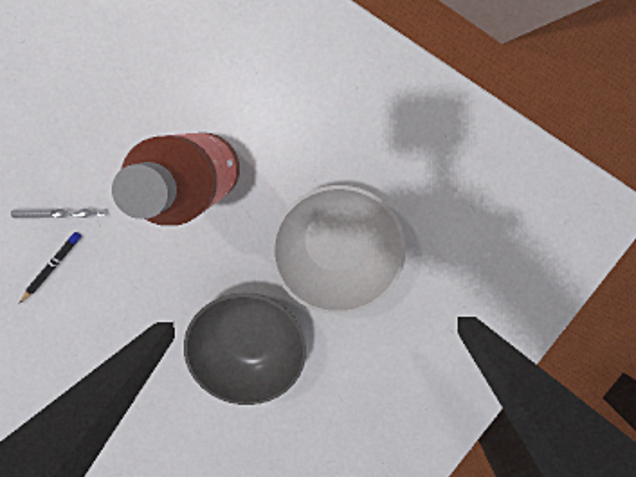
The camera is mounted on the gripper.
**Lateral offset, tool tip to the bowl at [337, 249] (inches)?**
To be in line with the bowl at [337, 249], the fingertips should slide 0.6 inches right.

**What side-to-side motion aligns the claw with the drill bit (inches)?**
The arm's lateral step to align the jaws with the drill bit is 8.7 inches left.

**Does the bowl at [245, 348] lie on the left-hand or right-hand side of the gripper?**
The bowl at [245, 348] lies to the gripper's left.

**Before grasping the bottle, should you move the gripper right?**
no

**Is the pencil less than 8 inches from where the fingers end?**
no

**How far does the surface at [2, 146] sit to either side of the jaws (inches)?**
Taken left-right from the claw, the surface at [2, 146] is located 10.3 inches left.

